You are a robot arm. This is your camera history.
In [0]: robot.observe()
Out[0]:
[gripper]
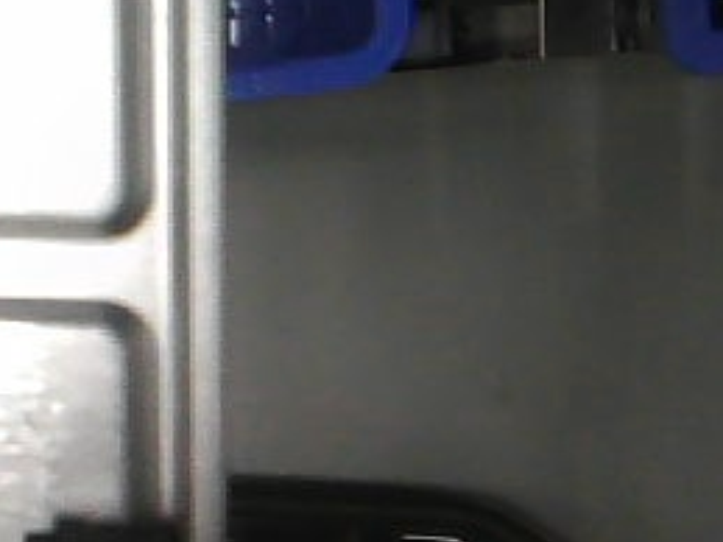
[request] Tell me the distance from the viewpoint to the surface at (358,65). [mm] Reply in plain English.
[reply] Around 814 mm.
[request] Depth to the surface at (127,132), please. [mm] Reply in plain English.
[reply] It's roughly 127 mm from the lens.
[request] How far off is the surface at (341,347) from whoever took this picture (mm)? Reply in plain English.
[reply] Close to 936 mm.
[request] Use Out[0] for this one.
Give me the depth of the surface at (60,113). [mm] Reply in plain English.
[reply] It's roughly 126 mm from the lens.
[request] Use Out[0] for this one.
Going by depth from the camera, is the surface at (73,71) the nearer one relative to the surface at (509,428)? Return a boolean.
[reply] true
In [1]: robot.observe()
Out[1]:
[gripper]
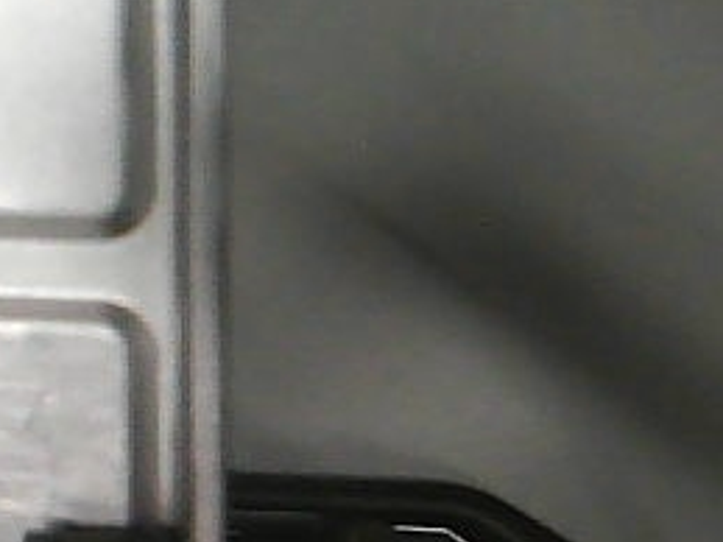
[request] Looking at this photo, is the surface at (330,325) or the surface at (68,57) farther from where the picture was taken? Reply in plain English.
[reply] My answer is the surface at (330,325).
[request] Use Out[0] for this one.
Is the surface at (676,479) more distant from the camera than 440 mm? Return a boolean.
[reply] true
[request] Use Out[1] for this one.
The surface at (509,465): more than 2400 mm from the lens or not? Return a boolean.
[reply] false
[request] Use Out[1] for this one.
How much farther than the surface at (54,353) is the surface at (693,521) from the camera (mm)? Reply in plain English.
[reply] About 887 mm.
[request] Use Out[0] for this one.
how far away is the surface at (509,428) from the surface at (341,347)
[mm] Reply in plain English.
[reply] I'd say 120 mm.
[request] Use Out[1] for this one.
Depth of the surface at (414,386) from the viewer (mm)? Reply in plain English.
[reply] It's roughly 990 mm from the lens.
